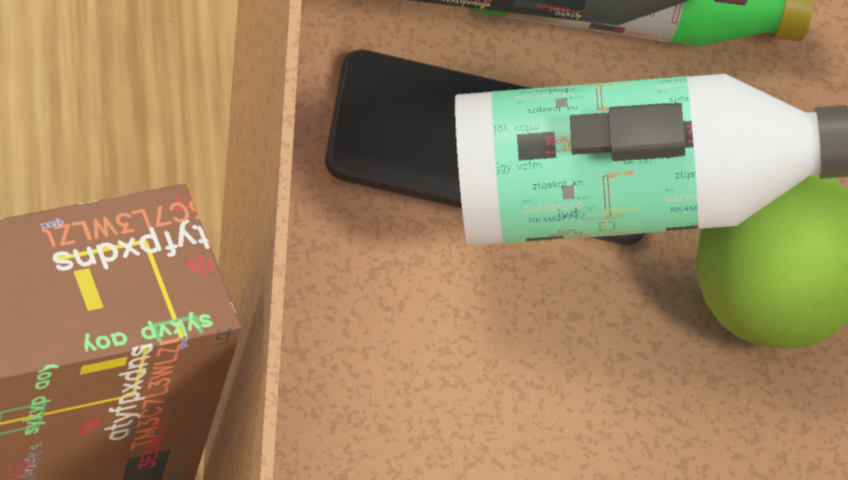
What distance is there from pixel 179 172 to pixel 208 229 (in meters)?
0.031

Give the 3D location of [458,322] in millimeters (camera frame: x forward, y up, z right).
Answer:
(1445, -35, 15)

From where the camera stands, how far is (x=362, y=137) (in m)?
1.478

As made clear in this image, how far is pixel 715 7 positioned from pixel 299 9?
0.279 metres

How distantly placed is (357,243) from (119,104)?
12.2cm

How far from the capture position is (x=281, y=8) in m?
1.335

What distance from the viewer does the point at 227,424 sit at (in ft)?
4.322

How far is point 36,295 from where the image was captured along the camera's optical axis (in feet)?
3.985

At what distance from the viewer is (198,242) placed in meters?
1.242

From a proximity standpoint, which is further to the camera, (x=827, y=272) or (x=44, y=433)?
(x=827, y=272)

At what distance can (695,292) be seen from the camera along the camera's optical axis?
1480 mm

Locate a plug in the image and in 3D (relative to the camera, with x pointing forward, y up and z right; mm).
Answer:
(630, 132), at (1366, 43, 83)

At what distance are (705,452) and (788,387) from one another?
54mm

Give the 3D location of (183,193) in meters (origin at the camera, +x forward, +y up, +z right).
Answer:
(1.252, 0.017, -0.089)

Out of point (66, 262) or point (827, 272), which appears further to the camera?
point (827, 272)

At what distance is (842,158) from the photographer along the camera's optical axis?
54.81 inches

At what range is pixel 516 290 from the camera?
146.1 centimetres
